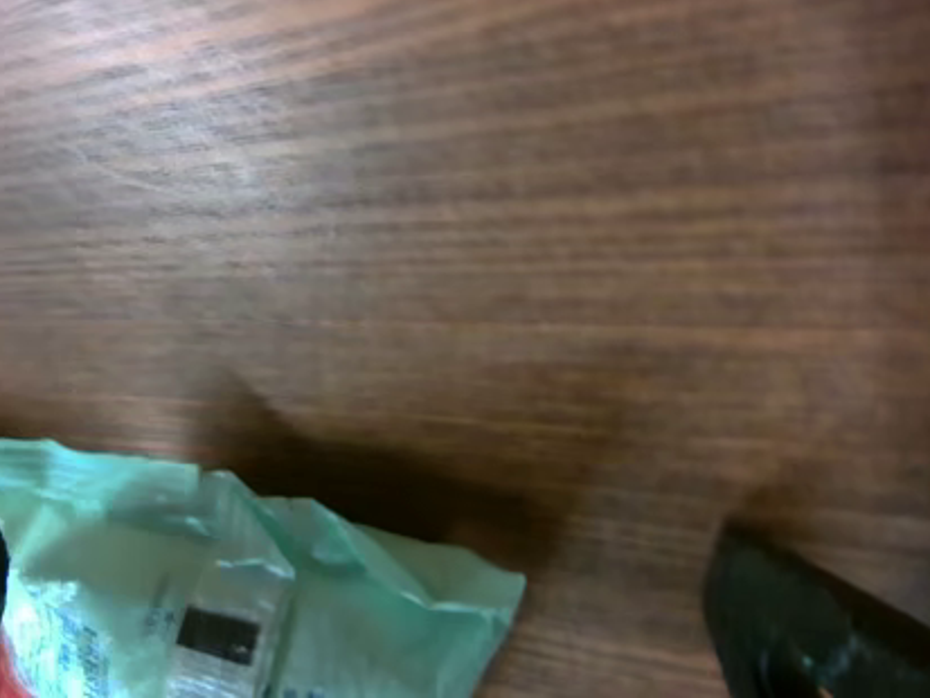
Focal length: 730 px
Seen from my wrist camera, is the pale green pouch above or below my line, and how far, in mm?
down by 6

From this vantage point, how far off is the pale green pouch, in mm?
97

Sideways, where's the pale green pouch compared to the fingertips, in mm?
left by 21

